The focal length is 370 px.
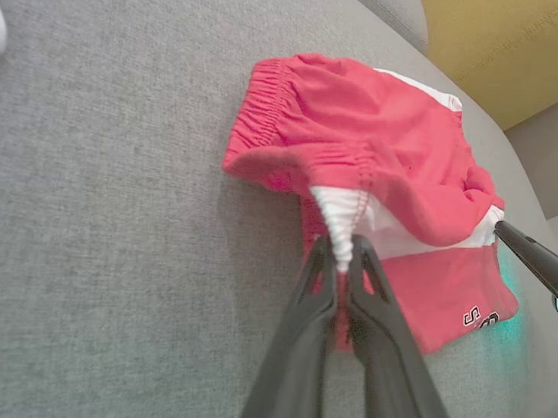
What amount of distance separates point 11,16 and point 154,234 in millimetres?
101

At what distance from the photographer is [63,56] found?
16.7 cm

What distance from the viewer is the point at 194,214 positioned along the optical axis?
0.582 ft

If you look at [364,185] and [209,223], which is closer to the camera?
[364,185]

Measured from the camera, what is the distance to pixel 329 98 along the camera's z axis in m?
0.209

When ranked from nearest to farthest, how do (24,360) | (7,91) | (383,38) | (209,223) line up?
(24,360), (7,91), (209,223), (383,38)

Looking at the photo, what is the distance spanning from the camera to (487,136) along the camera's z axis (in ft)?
1.950

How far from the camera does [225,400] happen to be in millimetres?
160

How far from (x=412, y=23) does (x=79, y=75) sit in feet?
2.172

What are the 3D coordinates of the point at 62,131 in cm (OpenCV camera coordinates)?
(-8.1, -2.9, 15.5)

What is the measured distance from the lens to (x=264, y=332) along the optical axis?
180 mm

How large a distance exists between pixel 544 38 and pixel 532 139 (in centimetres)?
25.4

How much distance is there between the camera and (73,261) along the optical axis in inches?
5.61

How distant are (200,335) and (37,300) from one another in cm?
5.9

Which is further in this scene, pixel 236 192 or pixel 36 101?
pixel 236 192

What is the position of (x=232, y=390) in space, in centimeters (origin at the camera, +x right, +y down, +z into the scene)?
(-2.0, 7.9, 16.3)

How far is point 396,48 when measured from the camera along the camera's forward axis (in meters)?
0.437
